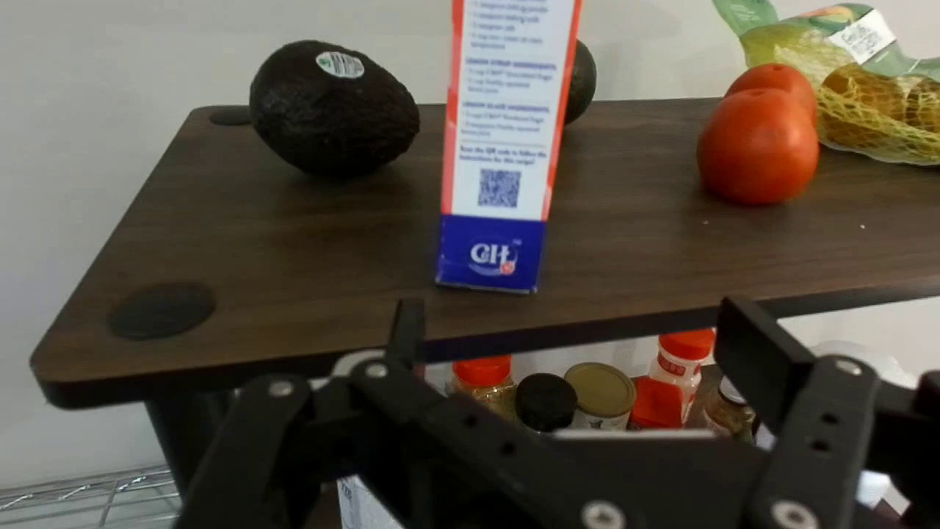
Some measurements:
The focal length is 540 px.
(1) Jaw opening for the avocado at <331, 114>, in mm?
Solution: 81 millimetres wide.
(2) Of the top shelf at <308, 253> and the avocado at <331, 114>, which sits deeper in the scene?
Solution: I'd go with the avocado.
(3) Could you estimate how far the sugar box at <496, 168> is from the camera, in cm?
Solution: The depth is 18.6 centimetres.
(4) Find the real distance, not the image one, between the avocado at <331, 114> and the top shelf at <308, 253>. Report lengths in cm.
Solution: Estimated: 7.5 centimetres.
